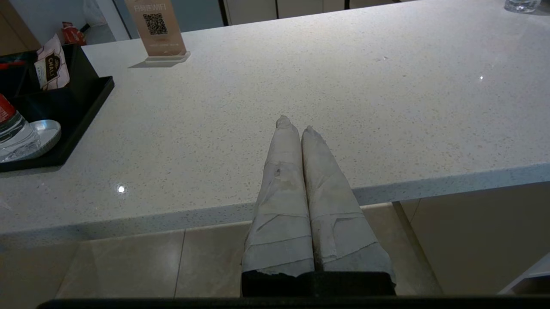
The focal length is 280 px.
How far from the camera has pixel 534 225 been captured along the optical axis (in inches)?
22.87

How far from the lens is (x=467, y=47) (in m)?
0.54

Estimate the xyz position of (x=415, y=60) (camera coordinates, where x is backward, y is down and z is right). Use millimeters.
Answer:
(-520, -181, 259)

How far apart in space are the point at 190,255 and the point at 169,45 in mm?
944

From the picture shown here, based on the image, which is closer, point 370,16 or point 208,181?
point 208,181

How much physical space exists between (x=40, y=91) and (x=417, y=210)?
1168 mm

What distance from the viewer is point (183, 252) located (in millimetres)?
1248

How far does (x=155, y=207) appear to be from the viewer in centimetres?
33.8

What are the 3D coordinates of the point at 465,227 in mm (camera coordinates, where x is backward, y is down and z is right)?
(-807, 211, 549)

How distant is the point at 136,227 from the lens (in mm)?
342

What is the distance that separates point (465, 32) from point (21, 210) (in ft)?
2.74

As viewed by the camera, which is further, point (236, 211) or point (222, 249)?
point (222, 249)

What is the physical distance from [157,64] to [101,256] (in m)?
1.08

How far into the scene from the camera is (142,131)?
45.0cm

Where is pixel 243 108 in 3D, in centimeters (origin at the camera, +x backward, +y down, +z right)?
(-46.7, -8.1, -5.9)

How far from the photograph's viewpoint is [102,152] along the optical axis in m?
0.42

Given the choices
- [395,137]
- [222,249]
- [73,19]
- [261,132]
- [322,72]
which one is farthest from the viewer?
[73,19]

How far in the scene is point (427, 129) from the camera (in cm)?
38.7

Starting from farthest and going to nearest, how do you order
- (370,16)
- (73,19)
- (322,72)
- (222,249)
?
(73,19) > (222,249) > (370,16) > (322,72)

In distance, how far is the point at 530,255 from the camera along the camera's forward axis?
606mm

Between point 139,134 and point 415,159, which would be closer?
point 415,159

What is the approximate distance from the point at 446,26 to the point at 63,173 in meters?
0.79

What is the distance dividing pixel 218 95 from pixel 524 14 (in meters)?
0.70
